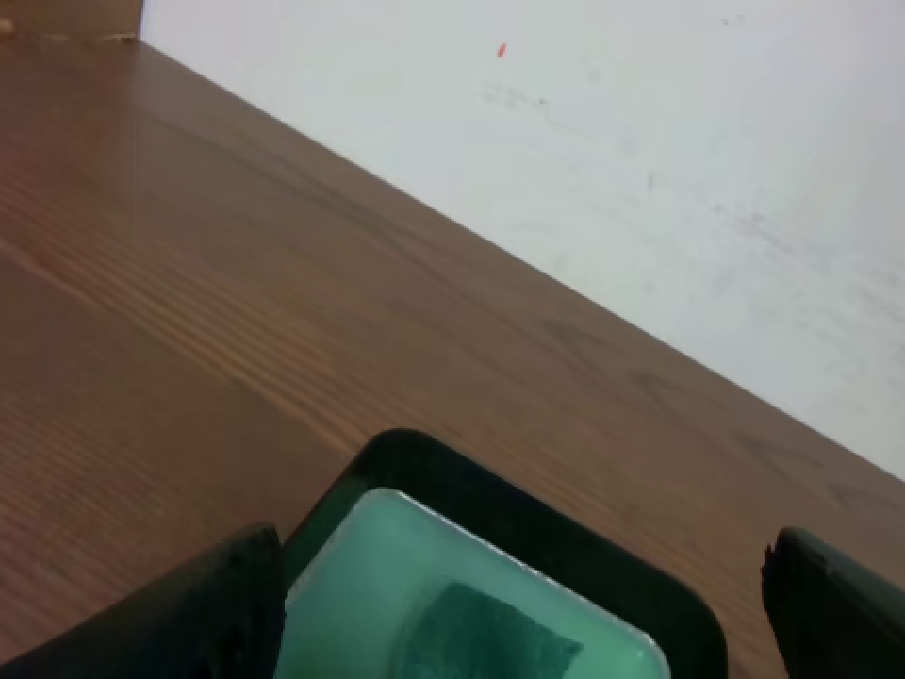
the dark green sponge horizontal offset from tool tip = Left: 0.02 m
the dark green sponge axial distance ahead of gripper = 0.11 m
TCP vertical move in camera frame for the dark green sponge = Down
